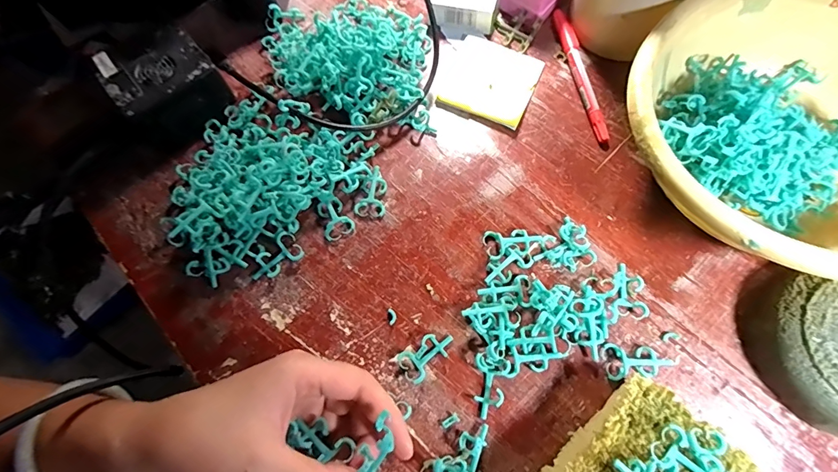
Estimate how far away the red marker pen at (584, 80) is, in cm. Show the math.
Edge pixels: (555, 9), (607, 149)
Real size across the view ~ 13.1 cm
Size in pixels = sqrt((607 - 555)**2 + (149 - 9)**2) = 149 px
Focal length ~ 410 px
Depth = focal length * real size / size in pixels = 410 * 13.1 / 149 = 36.0 cm
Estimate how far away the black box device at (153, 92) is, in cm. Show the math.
Edge pixels: (132, 39), (200, 136)
Real size across the view ~ 9.7 cm
Size in pixels = sqrt((200 - 132)**2 + (136 - 39)**2) = 118 px
Depth = focal length * real size / size in pixels = 410 * 9.7 / 118 = 33.7 cm
